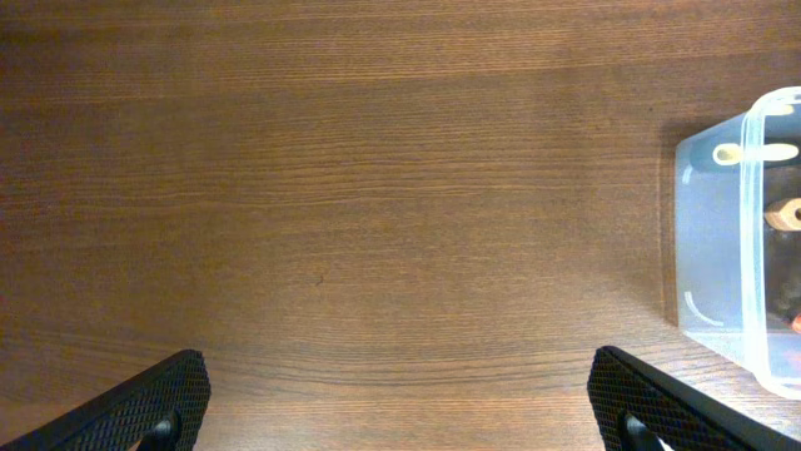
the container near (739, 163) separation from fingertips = 28 cm
